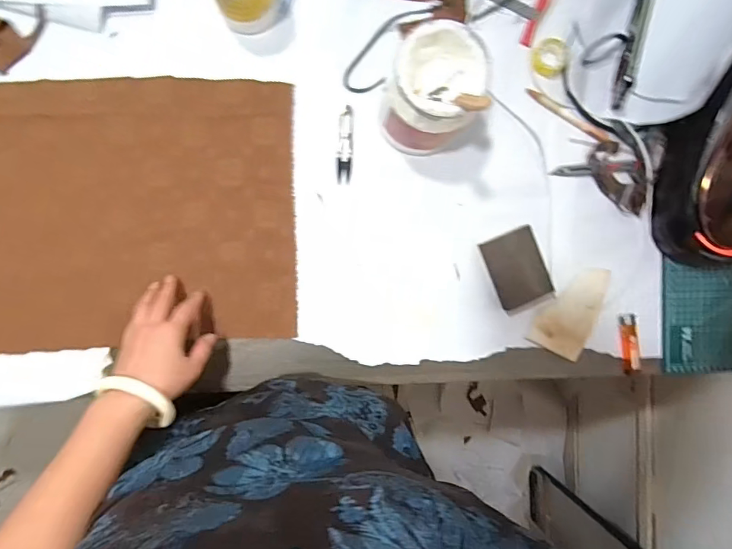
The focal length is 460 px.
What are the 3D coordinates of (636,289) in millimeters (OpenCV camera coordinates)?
(411, 22, 696)

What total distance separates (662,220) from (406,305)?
1.354 ft

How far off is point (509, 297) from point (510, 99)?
0.920ft

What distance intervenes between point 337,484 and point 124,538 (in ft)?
0.370

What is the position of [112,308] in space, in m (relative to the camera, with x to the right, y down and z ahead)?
(-0.340, 0.046, 0.615)

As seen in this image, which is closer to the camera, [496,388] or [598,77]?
[598,77]

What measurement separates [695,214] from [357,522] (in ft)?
2.138

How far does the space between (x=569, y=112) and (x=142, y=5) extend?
23.97 inches

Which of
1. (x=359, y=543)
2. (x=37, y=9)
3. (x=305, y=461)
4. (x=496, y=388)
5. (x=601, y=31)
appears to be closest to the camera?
(x=359, y=543)

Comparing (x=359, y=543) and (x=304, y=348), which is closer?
(x=359, y=543)

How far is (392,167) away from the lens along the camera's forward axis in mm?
640

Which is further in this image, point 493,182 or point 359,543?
point 493,182

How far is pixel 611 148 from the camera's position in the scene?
2.186 ft

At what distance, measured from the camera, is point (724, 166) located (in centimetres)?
61.6

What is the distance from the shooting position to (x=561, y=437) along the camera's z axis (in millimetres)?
1484

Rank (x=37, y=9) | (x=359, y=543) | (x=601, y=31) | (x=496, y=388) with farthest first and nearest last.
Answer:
(x=496, y=388)
(x=601, y=31)
(x=37, y=9)
(x=359, y=543)

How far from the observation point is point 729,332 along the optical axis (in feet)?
2.430

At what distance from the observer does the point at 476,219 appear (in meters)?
0.652

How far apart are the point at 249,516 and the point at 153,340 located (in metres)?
0.312

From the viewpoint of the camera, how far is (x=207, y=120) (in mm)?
625

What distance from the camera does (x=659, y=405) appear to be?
1107 mm

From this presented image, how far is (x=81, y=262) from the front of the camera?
0.610m

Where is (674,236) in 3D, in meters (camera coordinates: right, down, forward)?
(0.456, -0.056, 0.677)
